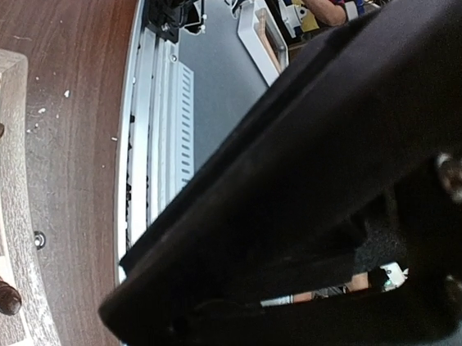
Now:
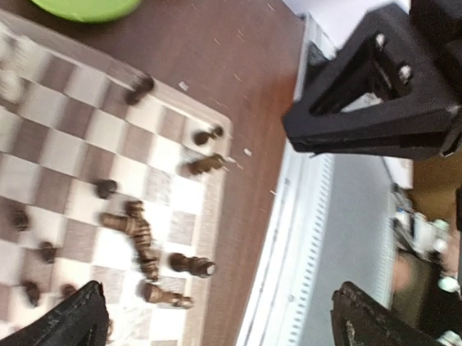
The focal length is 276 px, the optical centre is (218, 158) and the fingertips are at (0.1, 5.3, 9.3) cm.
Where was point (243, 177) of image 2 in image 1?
[67, 130]
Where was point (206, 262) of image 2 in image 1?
[6, 292]
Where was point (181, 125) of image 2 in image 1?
out of view
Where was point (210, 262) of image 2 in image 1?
[10, 293]
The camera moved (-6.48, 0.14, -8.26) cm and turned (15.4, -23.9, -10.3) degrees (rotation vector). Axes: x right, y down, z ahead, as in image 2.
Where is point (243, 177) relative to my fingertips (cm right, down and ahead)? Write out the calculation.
Match in image 1: (67, 130)
Lens distortion: too large to triangulate
Depth by eye ≈ 34.0 cm
Right of the camera = (x - centre x) × depth / focal length = (243 - 218) × 34.0 / 276 = 3.1 cm
Down from the camera = (y - centre y) × depth / focal length = (177 - 158) × 34.0 / 276 = 2.3 cm
Offset = (right, down, depth) - fingertips = (3.1, 2.3, 34.0) - (0.1, 5.3, 9.3) = (3.0, -3.0, 24.7) cm
Would closing now pinch that exact spot? no
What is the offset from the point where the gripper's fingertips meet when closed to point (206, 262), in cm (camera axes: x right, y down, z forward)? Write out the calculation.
Match in image 1: (6, 292)
Lens distortion: too large to triangulate
Depth by eye ≈ 19.9 cm
Right of the camera ≈ -0.9 cm
Down from the camera ≈ 7.8 cm
Offset = (right, down, depth) - fingertips = (-0.9, 7.8, 19.9) - (0.1, 5.3, 9.3) = (-1.0, 2.5, 10.6) cm
Would closing now pinch that exact spot? no
